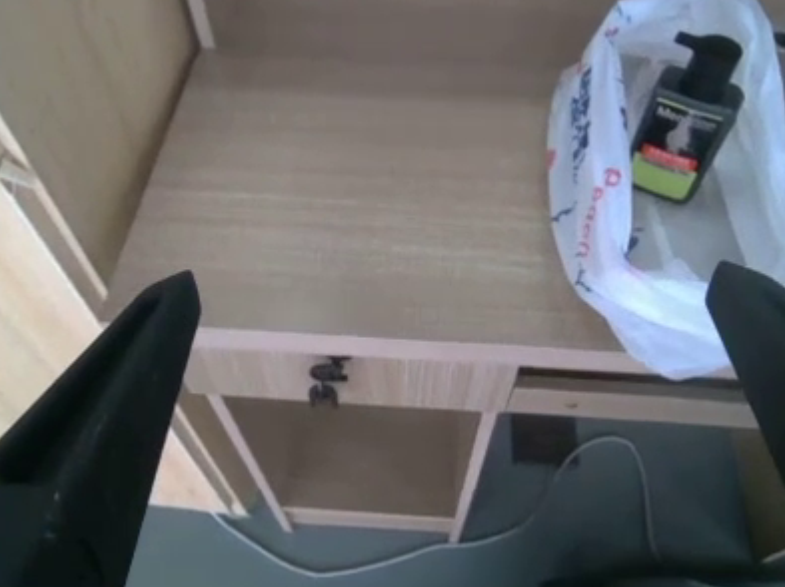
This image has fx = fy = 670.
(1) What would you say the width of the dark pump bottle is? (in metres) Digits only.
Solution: 0.059
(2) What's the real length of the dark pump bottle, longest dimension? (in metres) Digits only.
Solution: 0.128
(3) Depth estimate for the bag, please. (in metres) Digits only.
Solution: 0.409
